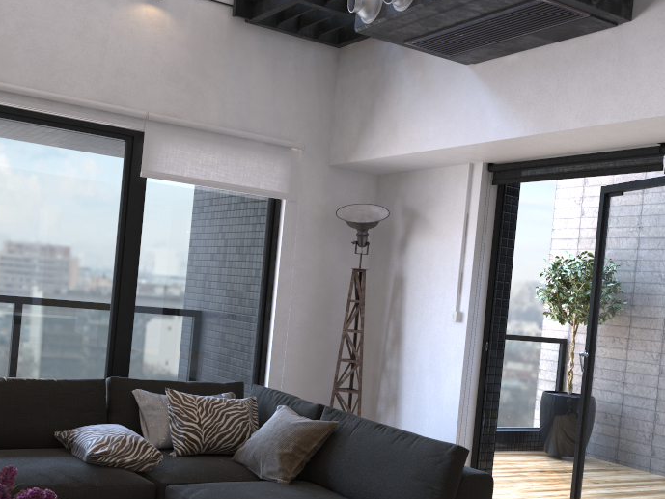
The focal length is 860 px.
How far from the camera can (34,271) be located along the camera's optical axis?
4584 millimetres

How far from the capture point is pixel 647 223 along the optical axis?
4850 millimetres

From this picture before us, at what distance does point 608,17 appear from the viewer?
3.66 metres

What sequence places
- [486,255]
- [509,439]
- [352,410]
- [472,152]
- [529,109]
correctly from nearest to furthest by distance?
[529,109] → [472,152] → [486,255] → [352,410] → [509,439]

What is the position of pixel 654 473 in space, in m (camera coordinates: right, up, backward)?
(1.70, -1.18, -4.51)

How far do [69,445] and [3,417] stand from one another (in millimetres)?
336

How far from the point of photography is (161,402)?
4.22 meters

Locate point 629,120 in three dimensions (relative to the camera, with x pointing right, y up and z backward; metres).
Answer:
(1.22, 0.53, -3.63)

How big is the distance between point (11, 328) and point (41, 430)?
777 mm

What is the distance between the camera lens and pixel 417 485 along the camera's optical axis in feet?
10.8

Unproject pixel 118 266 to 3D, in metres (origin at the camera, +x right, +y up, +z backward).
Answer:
(-1.22, -0.10, -4.82)

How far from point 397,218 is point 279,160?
84 centimetres

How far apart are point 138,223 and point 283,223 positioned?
36.6 inches

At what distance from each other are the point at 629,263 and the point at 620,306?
0.84 feet

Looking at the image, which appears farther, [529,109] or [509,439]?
[509,439]

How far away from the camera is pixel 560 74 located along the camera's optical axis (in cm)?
398

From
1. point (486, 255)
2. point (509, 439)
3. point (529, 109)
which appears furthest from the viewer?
point (509, 439)

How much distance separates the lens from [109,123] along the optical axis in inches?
186

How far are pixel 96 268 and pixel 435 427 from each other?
2154 mm

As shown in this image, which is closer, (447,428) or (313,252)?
(447,428)

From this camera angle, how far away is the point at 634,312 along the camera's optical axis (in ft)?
15.9

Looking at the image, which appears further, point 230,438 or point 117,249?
point 117,249

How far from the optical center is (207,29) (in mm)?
5064
